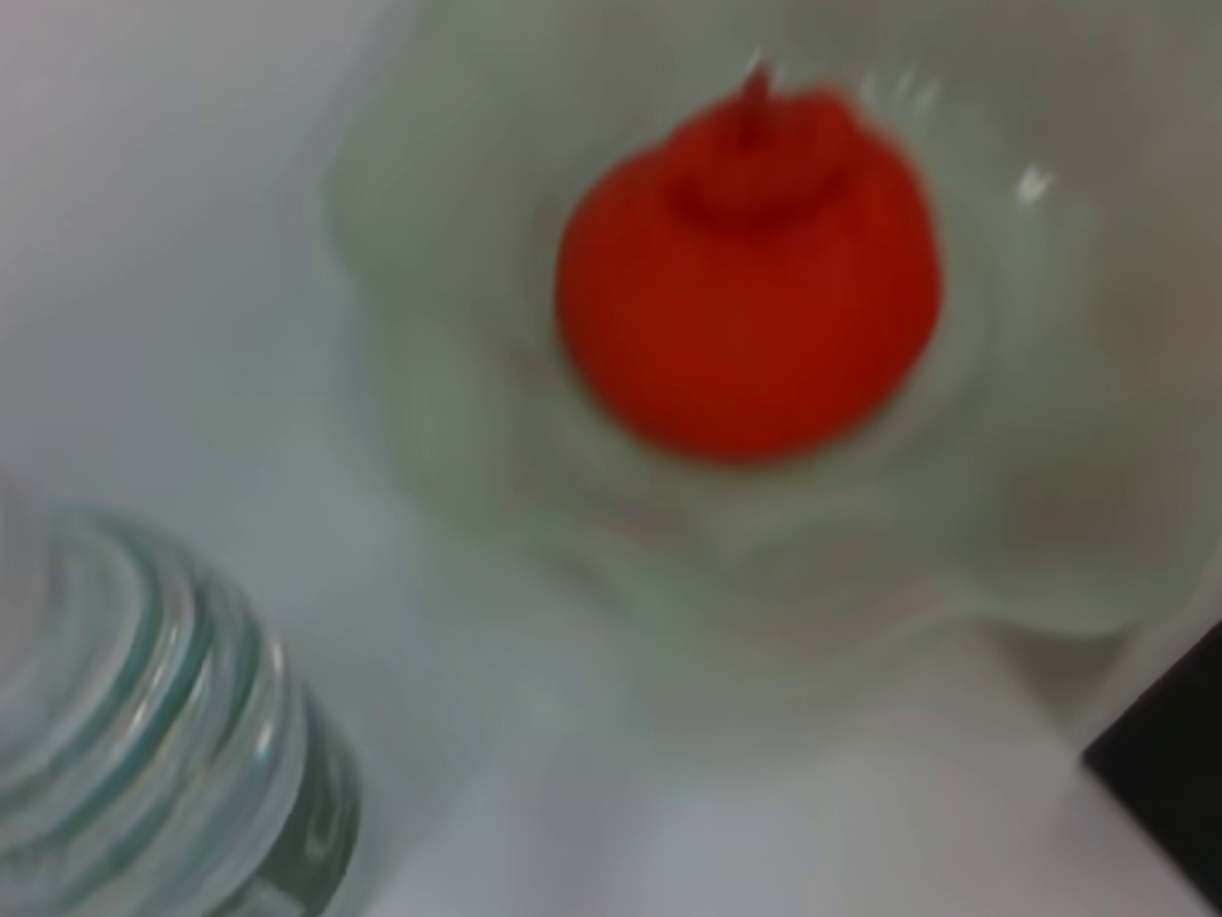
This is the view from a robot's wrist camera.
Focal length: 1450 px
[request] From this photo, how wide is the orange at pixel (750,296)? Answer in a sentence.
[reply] It measures about 8.6 cm.
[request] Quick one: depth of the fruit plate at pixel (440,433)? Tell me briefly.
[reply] Looks like 30.8 cm.
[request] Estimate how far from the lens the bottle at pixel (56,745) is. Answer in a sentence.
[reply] It's 19.2 cm away.
